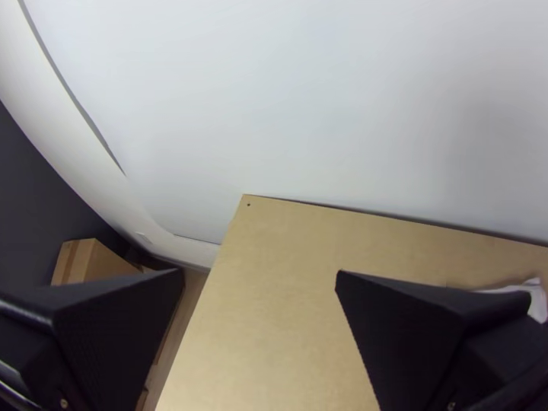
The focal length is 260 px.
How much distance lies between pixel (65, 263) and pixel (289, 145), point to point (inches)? 43.4
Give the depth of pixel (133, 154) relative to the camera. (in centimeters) 62.7
